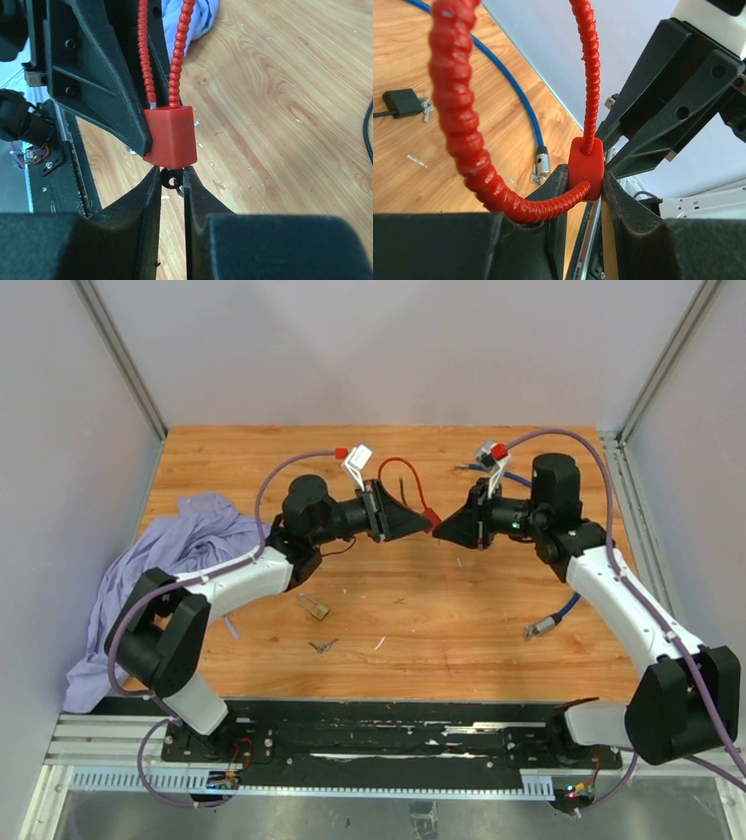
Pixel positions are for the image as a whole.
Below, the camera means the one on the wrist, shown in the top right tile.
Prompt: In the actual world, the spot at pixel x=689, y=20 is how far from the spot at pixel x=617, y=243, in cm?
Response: I get 15.8 centimetres.

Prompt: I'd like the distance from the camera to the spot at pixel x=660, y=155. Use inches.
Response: Close to 7.8 inches.

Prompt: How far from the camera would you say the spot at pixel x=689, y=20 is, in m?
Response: 0.160 metres or so.

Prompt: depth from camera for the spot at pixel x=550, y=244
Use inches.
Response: Its depth is about 3.0 inches.

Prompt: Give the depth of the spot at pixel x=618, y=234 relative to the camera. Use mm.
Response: The camera is 70 millimetres from the spot at pixel x=618, y=234.

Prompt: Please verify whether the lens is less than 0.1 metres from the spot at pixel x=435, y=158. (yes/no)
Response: No.

